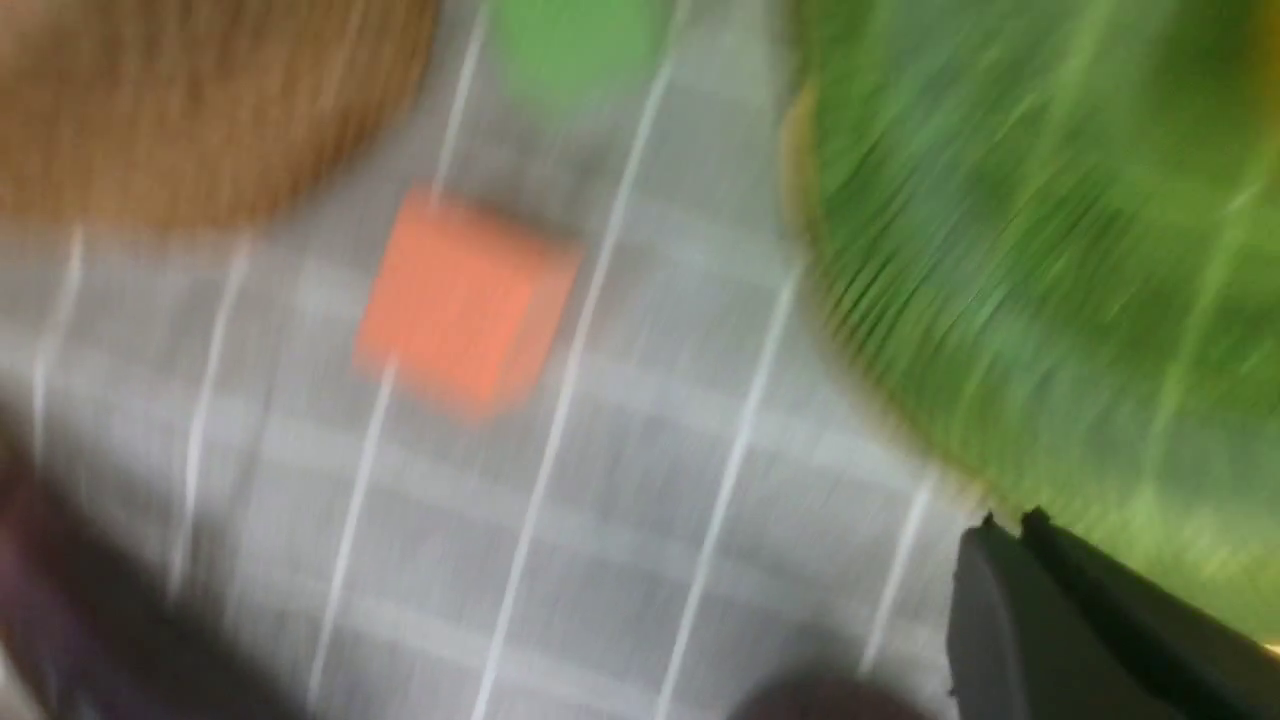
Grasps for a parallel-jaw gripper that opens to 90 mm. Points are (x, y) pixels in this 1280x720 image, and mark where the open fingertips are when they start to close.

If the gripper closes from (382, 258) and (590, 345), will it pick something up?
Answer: No

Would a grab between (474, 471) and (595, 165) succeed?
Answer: Yes

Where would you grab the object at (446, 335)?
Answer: [[428, 435], [540, 157]]

